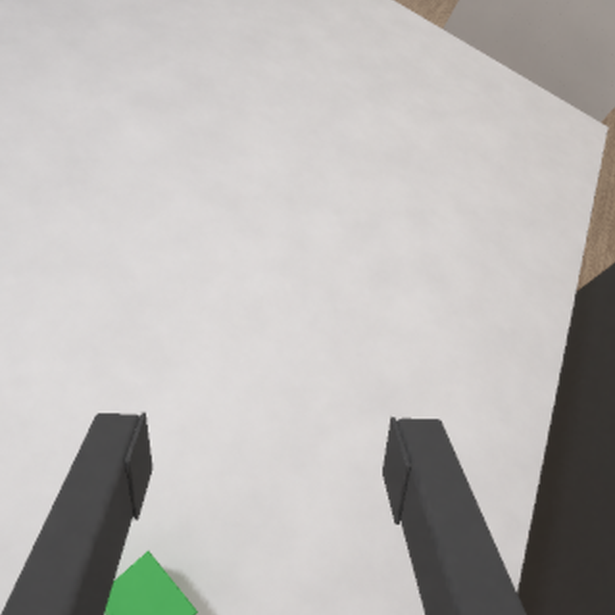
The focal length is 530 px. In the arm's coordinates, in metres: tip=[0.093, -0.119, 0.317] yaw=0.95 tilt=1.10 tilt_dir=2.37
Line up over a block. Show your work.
Block: at (147, 608)
Spot straight below the gripper: (153, 583)
Offset right in the picture ≈ -0.002 m
Offset up in the picture ≈ -0.014 m
Picture right, in the arm's axes = (cos(yaw), sin(yaw)) = (cos(0.95), sin(0.95)) = (0.582, 0.813)
Picture up, in the arm's axes = (-sin(yaw), cos(yaw)) = (-0.813, 0.582)
Move = offset right · picture right + offset up · picture up = -0.002 · (0.582, 0.813) + (-0.014) · (-0.813, 0.582) = (0.010, -0.010) m
Target = tip + move = (0.093, -0.119) + (0.010, -0.010) = (0.103, -0.129) m
Length of the move = √(0.010² + (-0.010)²) = 0.014 m
Already lined up (within 0.02 m)? 0.014 < 0.02, so yes
